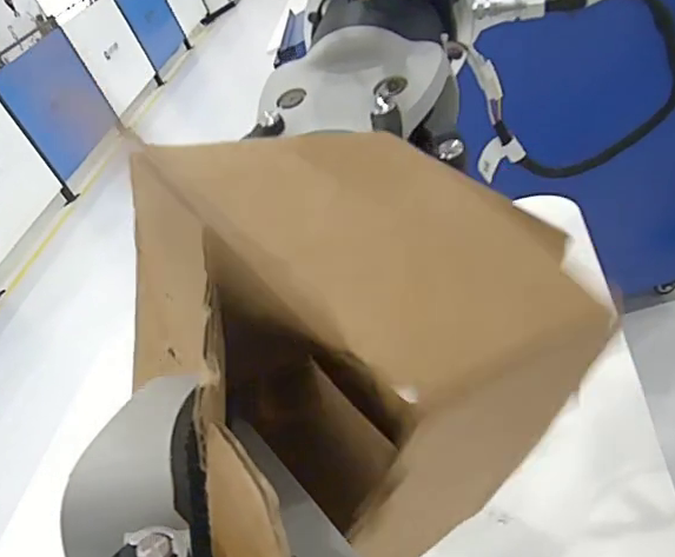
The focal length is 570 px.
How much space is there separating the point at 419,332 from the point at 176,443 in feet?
0.16

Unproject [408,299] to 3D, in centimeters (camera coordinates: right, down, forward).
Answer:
(1.1, 0.4, 9.9)

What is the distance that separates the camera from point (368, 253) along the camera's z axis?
10.6 cm

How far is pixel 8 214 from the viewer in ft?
12.02

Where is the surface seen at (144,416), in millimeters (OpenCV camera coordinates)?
(-38, 26, 107)

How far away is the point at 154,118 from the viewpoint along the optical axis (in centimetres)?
483.4

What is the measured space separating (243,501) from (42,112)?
479.7 centimetres

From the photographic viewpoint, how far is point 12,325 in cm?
289.1

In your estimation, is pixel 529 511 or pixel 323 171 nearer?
pixel 323 171

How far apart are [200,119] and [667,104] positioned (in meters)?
3.56

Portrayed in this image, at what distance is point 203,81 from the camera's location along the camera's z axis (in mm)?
5054

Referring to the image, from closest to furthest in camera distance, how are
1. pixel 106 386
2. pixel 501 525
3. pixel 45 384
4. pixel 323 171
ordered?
1. pixel 323 171
2. pixel 501 525
3. pixel 106 386
4. pixel 45 384

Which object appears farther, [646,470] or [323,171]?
[646,470]

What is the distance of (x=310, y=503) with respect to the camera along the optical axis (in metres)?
0.10

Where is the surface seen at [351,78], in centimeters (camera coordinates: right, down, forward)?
(0.4, -7.3, 23.9)

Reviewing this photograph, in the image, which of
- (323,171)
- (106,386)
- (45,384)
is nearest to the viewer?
(323,171)

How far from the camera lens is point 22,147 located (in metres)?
3.94

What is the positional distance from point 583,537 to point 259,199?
314 millimetres

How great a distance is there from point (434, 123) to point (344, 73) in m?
0.04

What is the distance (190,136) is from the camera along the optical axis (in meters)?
4.05

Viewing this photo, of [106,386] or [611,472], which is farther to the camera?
[106,386]

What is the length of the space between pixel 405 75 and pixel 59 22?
5.25 m

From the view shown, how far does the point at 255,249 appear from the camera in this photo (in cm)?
10.1
